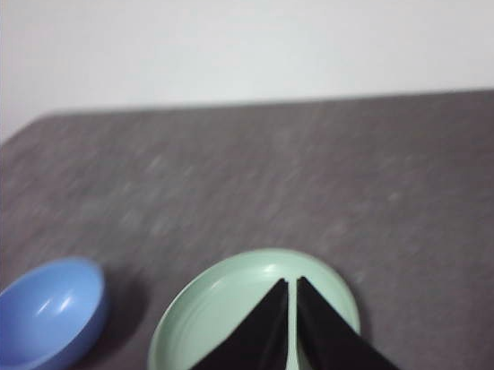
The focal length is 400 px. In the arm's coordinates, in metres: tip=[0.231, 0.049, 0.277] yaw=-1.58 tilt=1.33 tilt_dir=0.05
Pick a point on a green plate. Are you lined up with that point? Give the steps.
Green plate: at (221, 320)
Going straight down, the gripper lands: below the image
Offset right in the image ≈ -0.131 m
Offset up in the image ≈ 0.185 m
Image right, in the arm's axes = (cos(yaw), sin(yaw)) = (cos(-1.58), sin(-1.58)) = (-0.009, -1.000)
Image up, in the arm's axes = (-sin(yaw), cos(yaw)) = (1.000, -0.009)
Move = offset right × image right + offset up × image up = -0.131 × (-0.009, -1.000) + 0.185 × (1.000, -0.009) = (0.186, 0.129) m
Target = tip + move = (0.231, 0.049) + (0.186, 0.129) = (0.417, 0.178) m
Length of the move = √(0.186² + 0.129²) = 0.226 m
Lined up (within 0.02 m)? 0.226 ≥ 0.02, so no
